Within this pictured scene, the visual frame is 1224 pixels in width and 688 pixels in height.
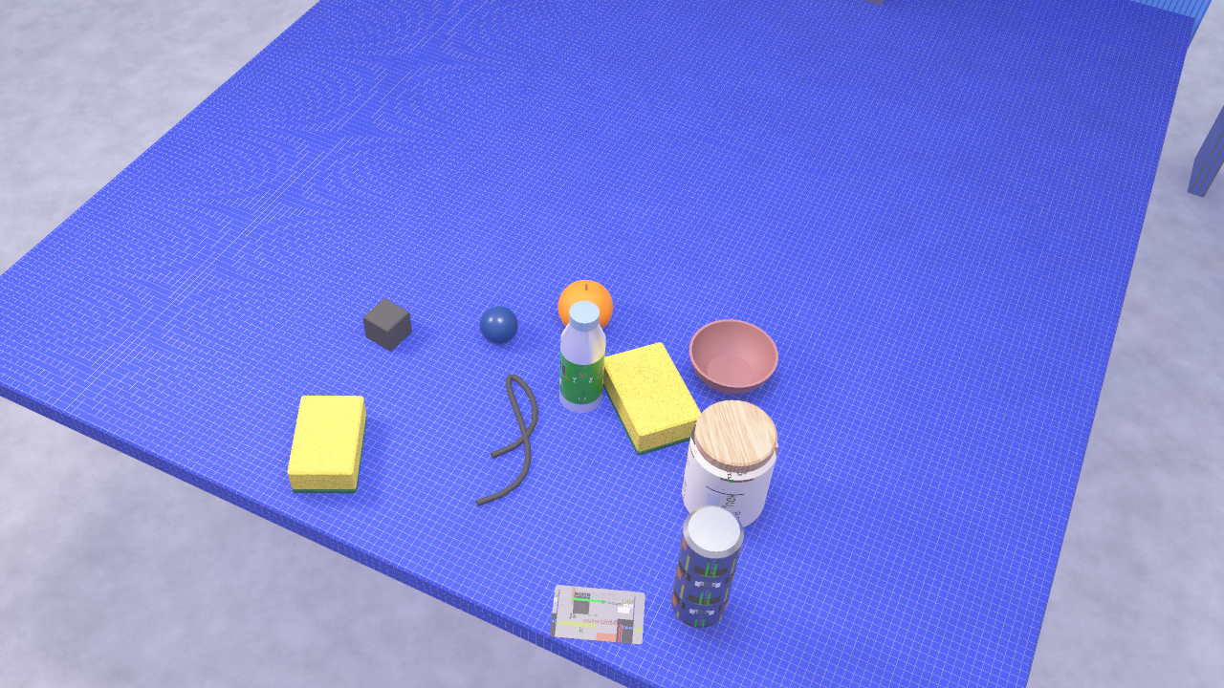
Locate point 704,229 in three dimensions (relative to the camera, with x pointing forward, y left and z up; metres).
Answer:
(1.464, -0.114, 0.141)

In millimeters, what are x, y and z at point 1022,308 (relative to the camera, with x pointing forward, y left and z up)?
(1402, -485, 42)

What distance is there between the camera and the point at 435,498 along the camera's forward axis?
1.190m

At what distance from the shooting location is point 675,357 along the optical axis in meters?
1.326

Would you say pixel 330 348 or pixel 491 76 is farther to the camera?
pixel 491 76

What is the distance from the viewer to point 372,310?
130.3 centimetres

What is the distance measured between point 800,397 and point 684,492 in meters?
0.196

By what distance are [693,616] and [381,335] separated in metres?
0.467

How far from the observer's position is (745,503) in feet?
3.747

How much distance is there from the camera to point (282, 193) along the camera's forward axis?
4.826 feet

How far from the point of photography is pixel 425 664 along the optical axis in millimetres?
1739

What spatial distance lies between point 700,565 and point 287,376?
52.4 cm

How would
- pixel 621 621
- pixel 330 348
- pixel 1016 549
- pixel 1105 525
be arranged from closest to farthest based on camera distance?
pixel 621 621
pixel 1016 549
pixel 330 348
pixel 1105 525

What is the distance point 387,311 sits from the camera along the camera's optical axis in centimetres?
130.2

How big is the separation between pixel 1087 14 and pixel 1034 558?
3.309 feet

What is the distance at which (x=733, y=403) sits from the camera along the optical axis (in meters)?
1.142

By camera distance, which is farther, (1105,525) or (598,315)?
(1105,525)
